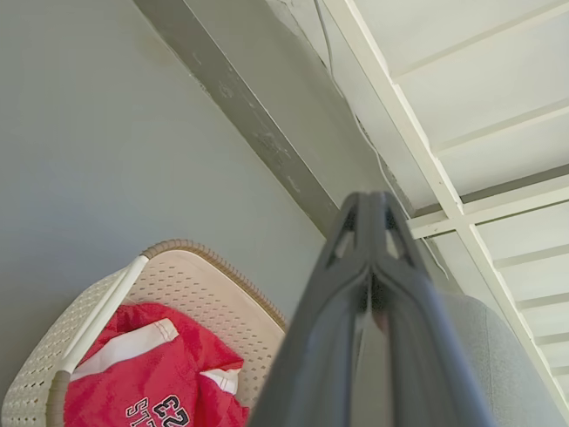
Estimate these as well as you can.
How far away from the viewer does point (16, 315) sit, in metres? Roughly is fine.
0.45 metres
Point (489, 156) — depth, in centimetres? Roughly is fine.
101 centimetres
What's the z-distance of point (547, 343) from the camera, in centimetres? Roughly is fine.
114 centimetres
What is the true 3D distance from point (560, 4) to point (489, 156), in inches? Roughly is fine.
18 inches
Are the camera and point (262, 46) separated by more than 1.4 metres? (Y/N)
N
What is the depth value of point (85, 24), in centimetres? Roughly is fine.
59 centimetres
